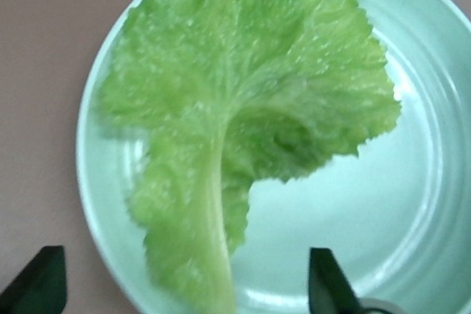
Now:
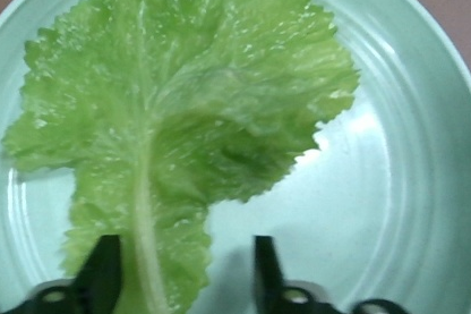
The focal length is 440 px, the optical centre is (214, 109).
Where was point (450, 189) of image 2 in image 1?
out of view
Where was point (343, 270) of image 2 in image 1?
[386, 237]
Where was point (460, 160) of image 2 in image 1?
out of view
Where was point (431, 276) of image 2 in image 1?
[456, 247]
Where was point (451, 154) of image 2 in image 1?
out of view
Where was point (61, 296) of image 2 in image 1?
on the gripper
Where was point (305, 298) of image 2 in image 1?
on the gripper
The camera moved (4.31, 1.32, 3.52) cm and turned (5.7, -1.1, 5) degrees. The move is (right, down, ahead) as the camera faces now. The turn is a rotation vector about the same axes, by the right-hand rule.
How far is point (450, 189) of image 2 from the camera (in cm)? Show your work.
In image 1: out of view, so can't triangulate
Depth by eye ≈ 16.4 cm
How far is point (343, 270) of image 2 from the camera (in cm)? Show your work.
In image 1: (386, 237)
Lens distortion: small
Corrected for the turn = (386, 237) rotated by (-5.7, 1.1, -5) degrees = (415, 270)
Parallax in x = 415 - 343 = 72 px
Pixels from centre = 415 - 214 = 201 px
Depth = (focal length · move right - pixels from centre · move ahead) / parallax = (440 · 4.31 - 201 · 3.52) / 72 = (1896.4 - 707.52) / 72 = 1188.88 / 72 = 16.5 cm
